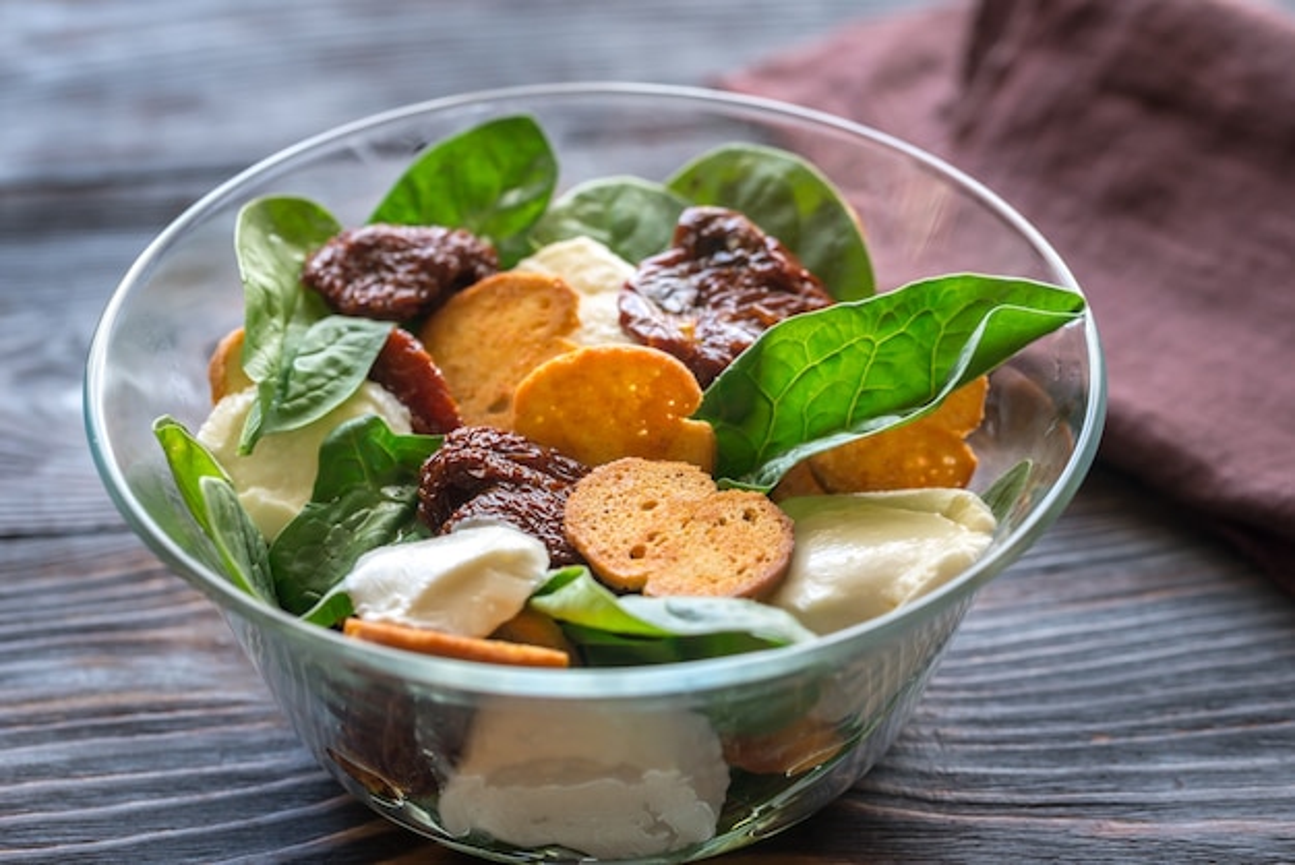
At full length, the white cheese chunk at pixel column 588, row 779 measures close to 5 cm.
From where the picture was taken, the crispy bread round at pixel column 677, row 532 is about 46 cm away.
At full length, the crispy bread round at pixel column 677, row 532 measures close to 4 cm.
The estimated width of the salad at pixel column 592, row 464 is 17 cm.
For the dried tomato piece at pixel column 716, row 290, the width is 3 cm.
The span of the mozzarella cheese at pixel column 878, row 551 along its longest direction is 4 cm.
